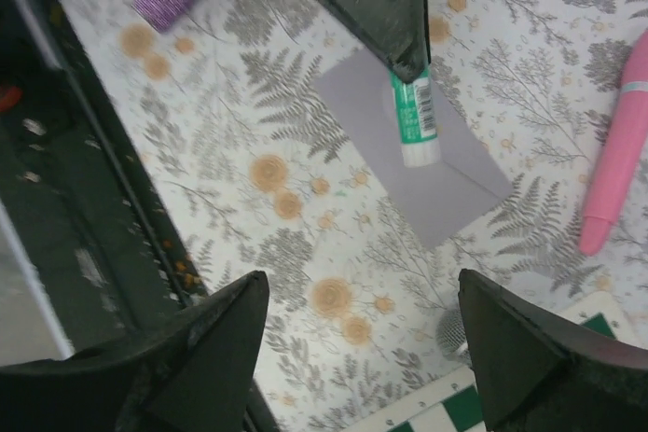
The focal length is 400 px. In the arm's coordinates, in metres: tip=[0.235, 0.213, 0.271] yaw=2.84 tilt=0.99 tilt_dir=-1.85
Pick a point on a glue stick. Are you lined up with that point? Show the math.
Glue stick: at (411, 93)
Spot straight below the gripper: (374, 275)
Gap right in the image ~ 0.023 m
Gap up in the image ~ 0.088 m
Image right, in the arm's axes = (cos(yaw), sin(yaw)) = (cos(2.84), sin(2.84)) = (-0.955, 0.297)
Image up, in the arm's axes = (-sin(yaw), cos(yaw)) = (-0.297, -0.955)
Move = gap right * image right + gap up * image up = 0.023 * (-0.955, 0.297) + 0.088 * (-0.297, -0.955) = (-0.048, -0.077) m
Target = tip + move = (0.235, 0.213) + (-0.048, -0.077) = (0.187, 0.136) m
Distance to move = sqrt((-0.048)**2 + (-0.077)**2) = 0.091 m
Lined up (within 0.02 m)? 0.091 >= 0.02, so no
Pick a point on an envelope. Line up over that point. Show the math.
Envelope: at (444, 193)
Spot straight below the gripper: (374, 275)
Gap right in the image ~ 0.073 m
Gap up in the image ~ 0.084 m
Image right, in the arm's axes = (cos(yaw), sin(yaw)) = (cos(2.84), sin(2.84)) = (-0.955, 0.297)
Image up, in the arm's axes = (-sin(yaw), cos(yaw)) = (-0.297, -0.955)
Move = gap right * image right + gap up * image up = 0.073 * (-0.955, 0.297) + 0.084 * (-0.297, -0.955) = (-0.095, -0.059) m
Target = tip + move = (0.235, 0.213) + (-0.095, -0.059) = (0.140, 0.154) m
Distance to move = sqrt((-0.095)**2 + (-0.059)**2) = 0.112 m
Lined up before the move (within 0.02 m)? 0.112 >= 0.02, so no
